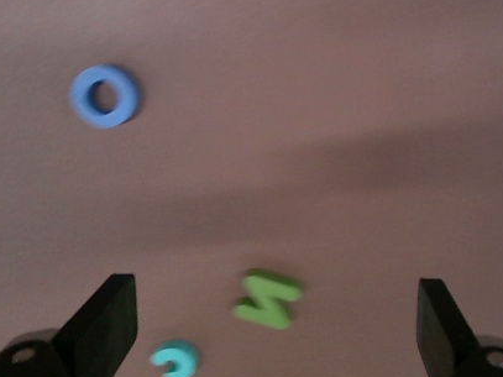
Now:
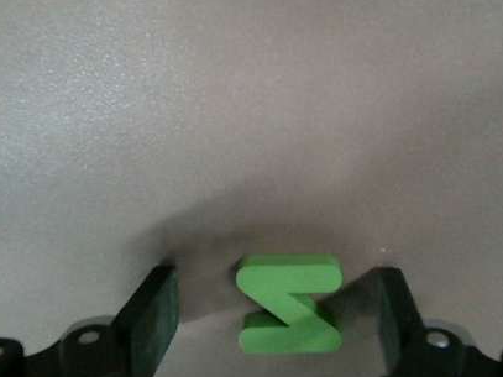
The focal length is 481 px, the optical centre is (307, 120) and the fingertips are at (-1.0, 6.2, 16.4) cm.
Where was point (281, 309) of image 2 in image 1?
[262, 302]
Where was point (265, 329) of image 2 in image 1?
[250, 307]
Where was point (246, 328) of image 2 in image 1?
[238, 305]
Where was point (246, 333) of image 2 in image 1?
[238, 307]
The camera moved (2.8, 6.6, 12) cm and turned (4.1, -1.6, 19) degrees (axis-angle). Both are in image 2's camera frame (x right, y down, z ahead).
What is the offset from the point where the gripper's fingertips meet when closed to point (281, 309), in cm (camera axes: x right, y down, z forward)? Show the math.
Same point in image 1: (262, 302)
Lens distortion: small
With the camera's turn undone = (262, 302) rotated by (-4.1, 1.6, -19) degrees = (343, 345)
Disparity in x = 343 - 281 = 62 px
Pixels from centre = 343 - 307 = 36 px
Depth = (focal length * move right - pixels from centre * move ahead) / disparity = (481 * 2.8 - 36 * 12) / 62 = (1346.8 - 432) / 62 = 914.8 / 62 = 14.8 cm
Right of the camera = (x - centre x) * depth / focal length = (281 - 307) * 14.8 / 481 = -0.8 cm
Down from the camera = (y - centre y) * depth / focal length = (309 - 120) * 14.8 / 481 = 5.8 cm
From the fingertips = (right, down, depth) - fingertips = (-0.8, 5.8, 14.8) - (-1.0, 6.2, 16.4) = (0.2, -0.4, -1.6) cm
Would the fingertips close on that exact spot? yes
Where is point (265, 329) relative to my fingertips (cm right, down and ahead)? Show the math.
Same point in image 1: (250, 307)
Lens distortion: small
With the camera's turn undone = (250, 307) rotated by (-4.1, 1.6, -19) degrees = (333, 354)
Disparity in x = 333 - 265 = 68 px
Pixels from centre = 333 - 307 = 26 px
Depth = (focal length * move right - pixels from centre * move ahead) / disparity = (481 * 2.8 - 26 * 12) / 68 = (1346.8 - 312) / 68 = 1034.8 / 68 = 15.2 cm
Right of the camera = (x - centre x) * depth / focal length = (265 - 307) * 15.2 / 481 = -1.3 cm
Down from the camera = (y - centre y) * depth / focal length = (329 - 120) * 15.2 / 481 = 6.6 cm
From the fingertips = (right, down, depth) - fingertips = (-1.3, 6.6, 15.2) - (-1.0, 6.2, 16.4) = (-0.3, 0.4, -1.2) cm
Would the fingertips close on that exact spot? yes
